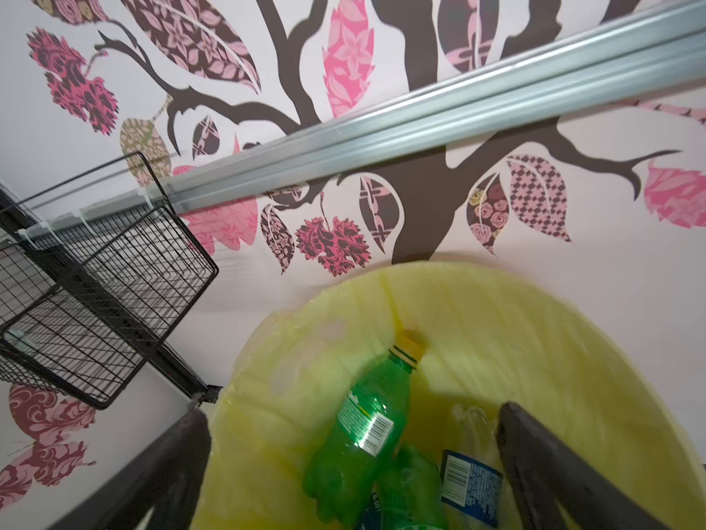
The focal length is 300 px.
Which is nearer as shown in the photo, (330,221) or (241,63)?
(241,63)

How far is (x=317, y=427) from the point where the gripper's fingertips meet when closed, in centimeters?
23.8

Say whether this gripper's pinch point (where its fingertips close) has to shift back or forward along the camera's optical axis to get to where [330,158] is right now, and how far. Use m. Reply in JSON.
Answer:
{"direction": "forward", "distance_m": 0.113}

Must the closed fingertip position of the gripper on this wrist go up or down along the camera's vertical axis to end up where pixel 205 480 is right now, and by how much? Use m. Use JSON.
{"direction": "down", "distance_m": 0.082}

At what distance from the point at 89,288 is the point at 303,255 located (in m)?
0.426

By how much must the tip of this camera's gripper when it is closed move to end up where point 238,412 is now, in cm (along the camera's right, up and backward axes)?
(-8.7, -5.9, -13.7)

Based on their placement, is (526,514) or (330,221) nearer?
(526,514)

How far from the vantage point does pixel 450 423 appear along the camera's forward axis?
1.090 feet

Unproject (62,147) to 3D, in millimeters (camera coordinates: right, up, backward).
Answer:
(-337, 128, -337)

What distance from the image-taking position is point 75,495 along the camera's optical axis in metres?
0.510

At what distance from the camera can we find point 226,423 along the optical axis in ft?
0.730

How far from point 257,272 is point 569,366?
13.34 inches

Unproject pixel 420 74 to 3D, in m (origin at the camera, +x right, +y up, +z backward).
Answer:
(0.046, 0.122, -0.197)

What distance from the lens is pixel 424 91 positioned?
0.611 ft

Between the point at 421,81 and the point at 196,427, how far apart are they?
0.715 feet

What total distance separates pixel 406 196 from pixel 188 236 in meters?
0.216

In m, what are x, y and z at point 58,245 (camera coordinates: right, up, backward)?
(-0.447, 0.028, -0.447)

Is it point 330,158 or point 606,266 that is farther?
point 606,266

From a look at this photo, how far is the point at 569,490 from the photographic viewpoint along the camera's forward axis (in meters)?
0.067

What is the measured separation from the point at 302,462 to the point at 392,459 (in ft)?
0.276

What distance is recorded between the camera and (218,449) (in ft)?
0.692

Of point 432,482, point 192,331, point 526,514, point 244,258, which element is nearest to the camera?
point 526,514

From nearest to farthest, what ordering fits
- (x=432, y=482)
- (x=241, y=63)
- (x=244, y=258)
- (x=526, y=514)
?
(x=526, y=514) < (x=241, y=63) < (x=432, y=482) < (x=244, y=258)

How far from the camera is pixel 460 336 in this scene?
28.6 centimetres

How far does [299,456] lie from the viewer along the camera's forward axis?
11.20 inches

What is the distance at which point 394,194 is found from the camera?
0.872 ft

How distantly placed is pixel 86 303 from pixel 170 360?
0.191m
